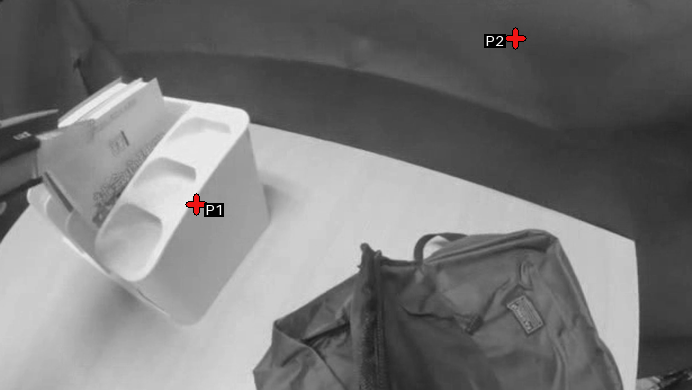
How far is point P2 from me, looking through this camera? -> 15.4in
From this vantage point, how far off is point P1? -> 14.5in
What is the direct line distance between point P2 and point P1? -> 16.7in
